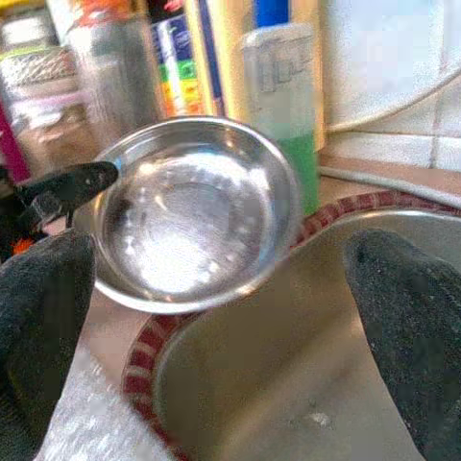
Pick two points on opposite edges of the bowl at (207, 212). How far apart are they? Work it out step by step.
Physical span ~ 14.7 cm
Edge pixels: (91, 223), (300, 204)
Span in pixels = sqrt((300 - 91)**2 + (223 - 204)**2) = 210 px
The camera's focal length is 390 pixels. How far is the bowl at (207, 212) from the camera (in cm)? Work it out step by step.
Depth = focal length * physical span / span in pixels = 390 * 14.7 / 210 = 27.3 cm
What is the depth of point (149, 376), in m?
0.245
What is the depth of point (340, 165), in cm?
47.7
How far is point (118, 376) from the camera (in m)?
0.231
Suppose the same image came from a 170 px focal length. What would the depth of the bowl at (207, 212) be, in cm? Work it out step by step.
Depth = focal length * physical span / span in pixels = 170 * 14.7 / 210 = 11.9 cm
